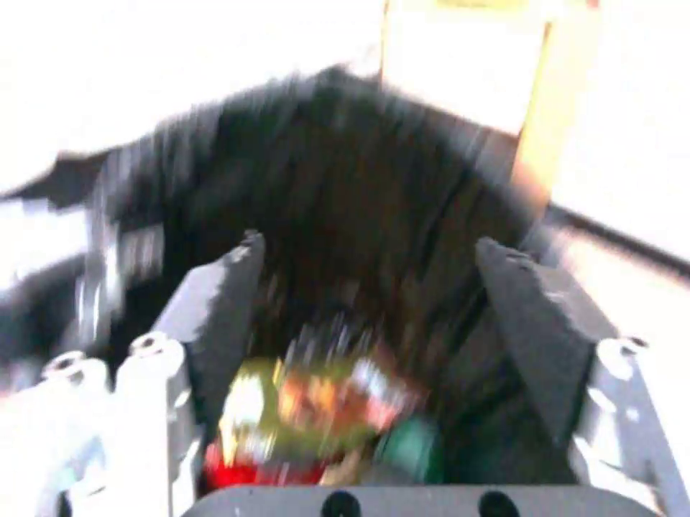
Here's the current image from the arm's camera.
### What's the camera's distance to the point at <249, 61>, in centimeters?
around 68.2 centimeters

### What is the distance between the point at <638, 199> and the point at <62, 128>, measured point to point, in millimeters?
around 1195 millimeters

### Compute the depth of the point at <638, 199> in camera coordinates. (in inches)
around 33.8 inches

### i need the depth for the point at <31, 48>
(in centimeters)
around 46.1 centimeters

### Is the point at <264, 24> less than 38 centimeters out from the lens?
no

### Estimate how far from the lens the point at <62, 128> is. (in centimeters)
around 50.4 centimeters

